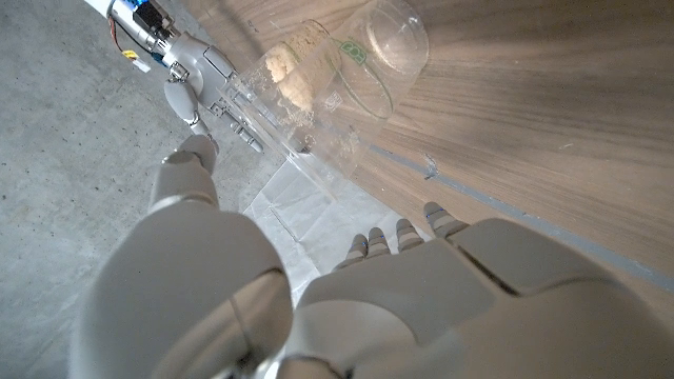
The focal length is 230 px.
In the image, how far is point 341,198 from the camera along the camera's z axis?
0.76 meters

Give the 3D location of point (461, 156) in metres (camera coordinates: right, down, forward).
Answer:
(0.130, -0.036, 0.235)

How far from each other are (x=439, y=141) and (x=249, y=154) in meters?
0.88

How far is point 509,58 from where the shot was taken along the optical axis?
13.6 centimetres

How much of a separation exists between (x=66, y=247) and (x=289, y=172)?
2.570 ft

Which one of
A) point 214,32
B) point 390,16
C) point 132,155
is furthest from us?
point 132,155

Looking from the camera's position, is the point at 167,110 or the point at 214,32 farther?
the point at 167,110

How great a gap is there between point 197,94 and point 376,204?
48.2 cm

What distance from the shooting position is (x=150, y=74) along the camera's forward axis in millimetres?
723

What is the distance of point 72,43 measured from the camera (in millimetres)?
623

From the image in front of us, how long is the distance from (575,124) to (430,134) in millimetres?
121

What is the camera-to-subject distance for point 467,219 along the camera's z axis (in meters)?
0.33

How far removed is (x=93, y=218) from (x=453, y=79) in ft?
3.61

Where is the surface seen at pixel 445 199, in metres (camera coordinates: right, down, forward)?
(0.163, 0.005, 0.335)

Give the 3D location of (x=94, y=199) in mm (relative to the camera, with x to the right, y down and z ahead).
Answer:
(-785, 12, 774)

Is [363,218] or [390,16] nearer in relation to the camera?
[390,16]

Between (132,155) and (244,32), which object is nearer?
(244,32)

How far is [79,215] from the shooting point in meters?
0.77

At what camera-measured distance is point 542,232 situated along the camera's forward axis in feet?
0.75

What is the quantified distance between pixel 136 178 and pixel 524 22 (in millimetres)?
1037

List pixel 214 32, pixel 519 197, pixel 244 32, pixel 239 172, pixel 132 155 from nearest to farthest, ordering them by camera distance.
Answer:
1. pixel 519 197
2. pixel 244 32
3. pixel 214 32
4. pixel 132 155
5. pixel 239 172

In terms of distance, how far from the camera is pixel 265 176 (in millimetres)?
1066

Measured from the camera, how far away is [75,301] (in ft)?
2.83
